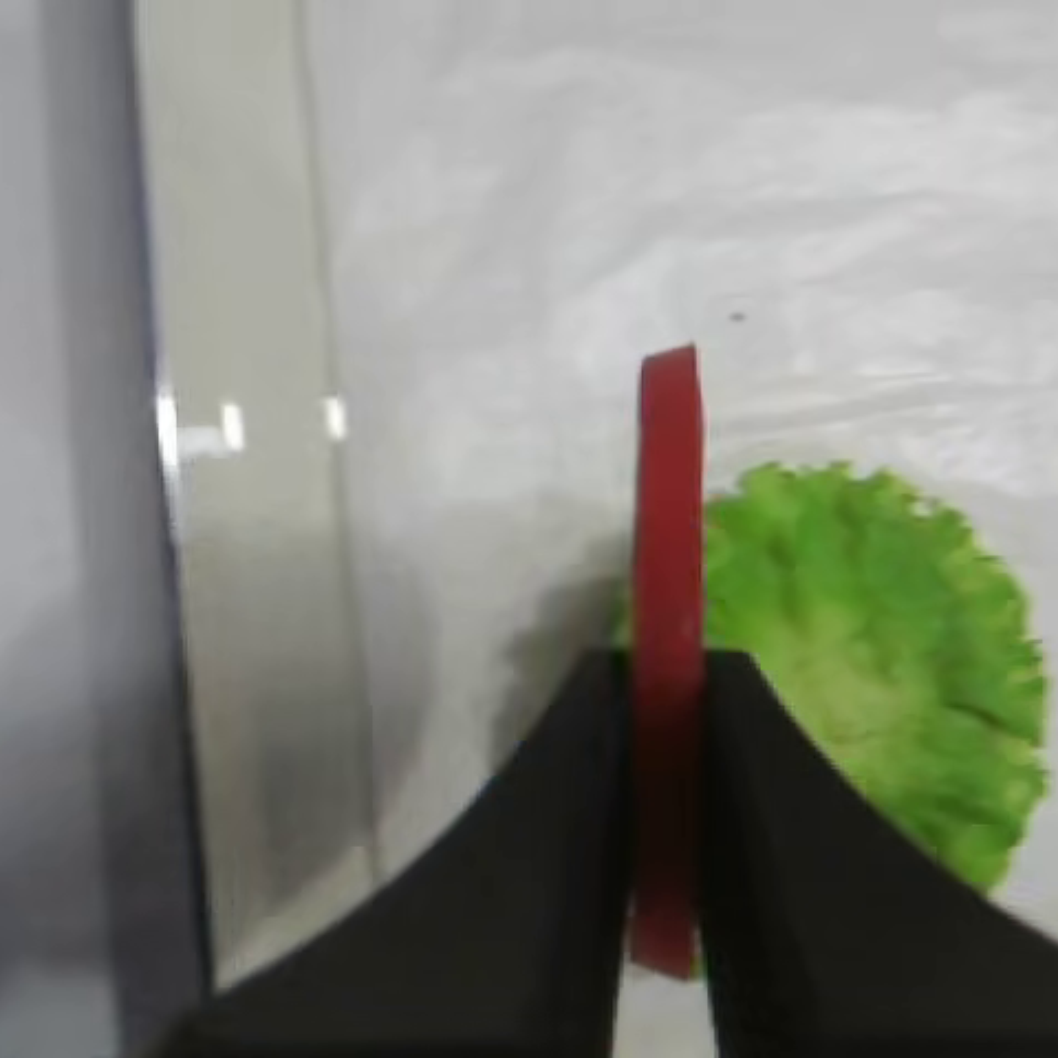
Q: The length of the slice is what?
A: about 0.069m
Q: The slice is how far from the camera?
A: about 0.113m
Q: Work out how far the lettuce is from the camera's viewpoint.
A: about 0.248m
